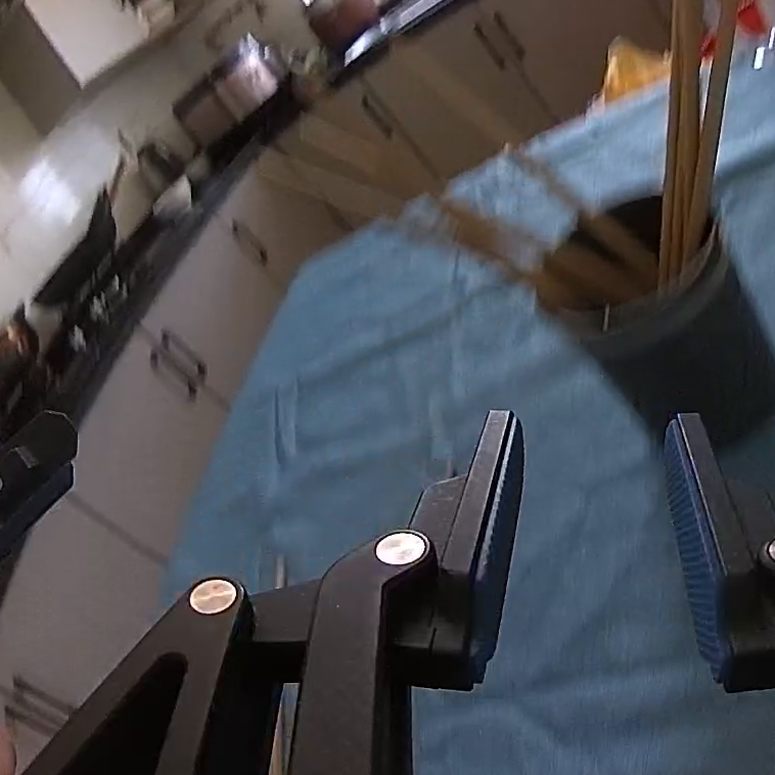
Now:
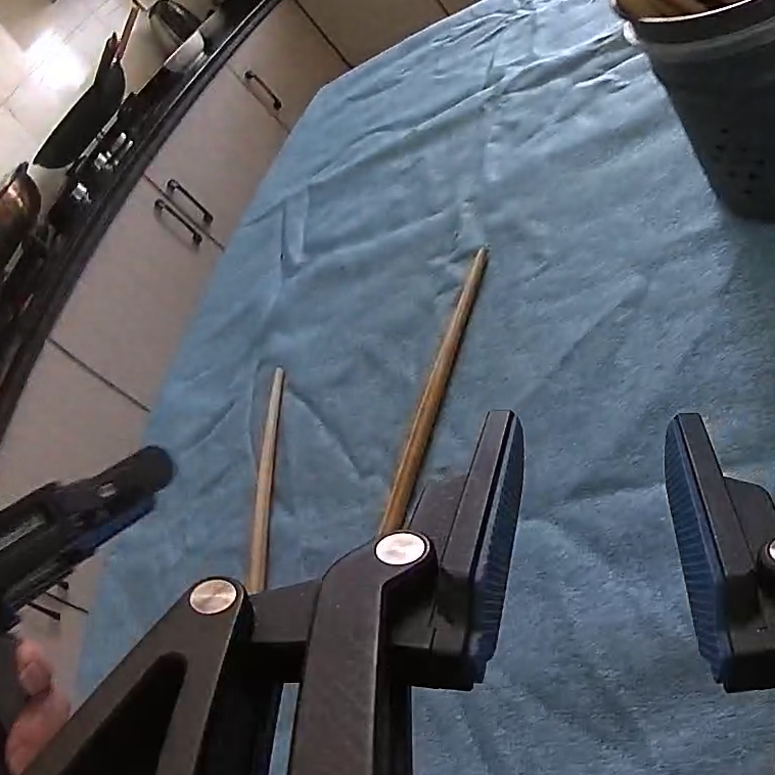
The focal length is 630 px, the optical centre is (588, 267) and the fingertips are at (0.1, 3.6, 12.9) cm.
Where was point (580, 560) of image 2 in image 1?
[536, 739]
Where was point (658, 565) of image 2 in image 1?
[597, 742]
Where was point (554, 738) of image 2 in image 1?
out of view
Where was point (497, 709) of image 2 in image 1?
out of view
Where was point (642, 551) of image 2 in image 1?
[584, 732]
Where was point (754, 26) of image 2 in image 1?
[653, 321]
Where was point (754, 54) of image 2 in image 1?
[658, 340]
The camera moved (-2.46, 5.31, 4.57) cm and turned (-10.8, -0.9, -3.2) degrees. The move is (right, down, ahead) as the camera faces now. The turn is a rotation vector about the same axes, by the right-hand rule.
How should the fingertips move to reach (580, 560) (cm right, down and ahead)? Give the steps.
Match in image 1: (536, 739)
Lens distortion: too large to triangulate
Estimated depth ≈ 19.4 cm
Right of the camera ≈ -0.3 cm
Down from the camera ≈ 9.8 cm
Offset = (right, down, depth) - fingertips = (-0.3, 9.8, 19.4) - (0.1, 3.6, 12.9) = (-0.4, 6.2, 6.5) cm
Between the fingers? no
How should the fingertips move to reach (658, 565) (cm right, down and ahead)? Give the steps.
Match in image 1: (597, 742)
Lens distortion: too large to triangulate
Estimated depth ≈ 18.1 cm
Right of the camera ≈ 2.2 cm
Down from the camera ≈ 9.4 cm
Offset = (right, down, depth) - fingertips = (2.2, 9.4, 18.1) - (0.1, 3.6, 12.9) = (2.1, 5.8, 5.2) cm
Between the fingers? no
